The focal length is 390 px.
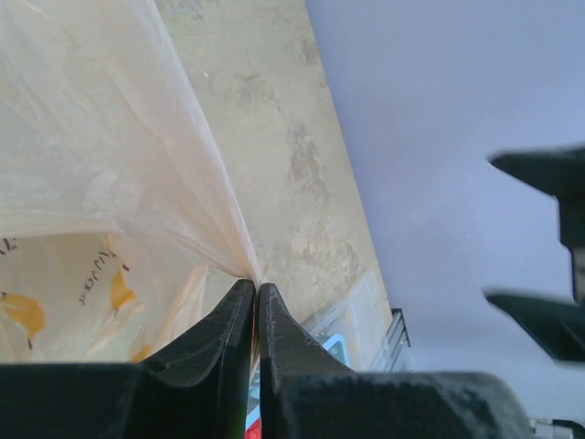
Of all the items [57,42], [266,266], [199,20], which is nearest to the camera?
[57,42]

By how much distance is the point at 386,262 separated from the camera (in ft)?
2.653

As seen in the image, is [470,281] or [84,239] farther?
[470,281]

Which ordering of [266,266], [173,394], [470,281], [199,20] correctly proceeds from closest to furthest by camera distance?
[173,394], [199,20], [266,266], [470,281]

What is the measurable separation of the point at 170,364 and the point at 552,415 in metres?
0.951

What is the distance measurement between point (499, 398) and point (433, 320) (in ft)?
2.789

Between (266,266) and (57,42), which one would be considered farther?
(266,266)

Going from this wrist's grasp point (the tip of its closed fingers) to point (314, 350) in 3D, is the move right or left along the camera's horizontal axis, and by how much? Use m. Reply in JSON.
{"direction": "right", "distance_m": 0.018}

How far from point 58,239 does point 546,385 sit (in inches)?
33.80

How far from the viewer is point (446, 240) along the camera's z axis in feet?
2.368

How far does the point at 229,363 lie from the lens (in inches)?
2.83

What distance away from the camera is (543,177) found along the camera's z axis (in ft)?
0.826

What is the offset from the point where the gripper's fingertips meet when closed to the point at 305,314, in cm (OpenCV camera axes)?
(3.2, 11.2, 42.5)

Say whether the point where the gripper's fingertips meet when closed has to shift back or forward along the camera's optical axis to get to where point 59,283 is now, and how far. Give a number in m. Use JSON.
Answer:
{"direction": "forward", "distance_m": 0.132}

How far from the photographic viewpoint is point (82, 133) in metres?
0.283

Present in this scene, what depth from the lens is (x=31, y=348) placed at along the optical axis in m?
0.263

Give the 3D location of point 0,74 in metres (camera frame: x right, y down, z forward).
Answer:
(-0.205, -0.101, 0.265)

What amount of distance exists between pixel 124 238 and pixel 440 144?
52.8 centimetres

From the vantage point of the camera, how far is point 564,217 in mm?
281

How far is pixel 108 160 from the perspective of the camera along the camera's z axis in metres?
0.288

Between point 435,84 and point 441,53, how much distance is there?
0.045 metres

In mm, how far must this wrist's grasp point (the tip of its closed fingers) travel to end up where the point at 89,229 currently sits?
200

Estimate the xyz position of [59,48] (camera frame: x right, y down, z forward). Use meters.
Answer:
(-0.171, -0.126, 0.280)

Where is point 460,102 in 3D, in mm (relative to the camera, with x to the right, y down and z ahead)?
(256, -178, 609)

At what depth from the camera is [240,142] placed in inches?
19.19

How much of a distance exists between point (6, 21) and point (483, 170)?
62.9cm

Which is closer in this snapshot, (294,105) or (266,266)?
(266,266)
